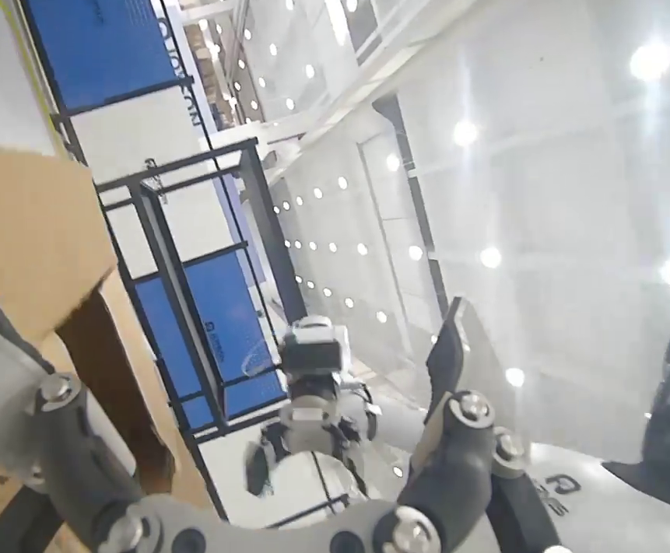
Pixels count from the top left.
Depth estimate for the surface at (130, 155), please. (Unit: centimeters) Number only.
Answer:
267.1
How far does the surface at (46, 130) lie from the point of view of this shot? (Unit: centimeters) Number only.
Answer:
229.9
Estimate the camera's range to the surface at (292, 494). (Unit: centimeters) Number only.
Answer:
339.6
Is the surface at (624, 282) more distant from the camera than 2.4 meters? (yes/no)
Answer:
yes
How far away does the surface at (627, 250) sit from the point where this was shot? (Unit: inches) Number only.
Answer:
170.6
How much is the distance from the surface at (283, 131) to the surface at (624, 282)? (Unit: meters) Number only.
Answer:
5.553
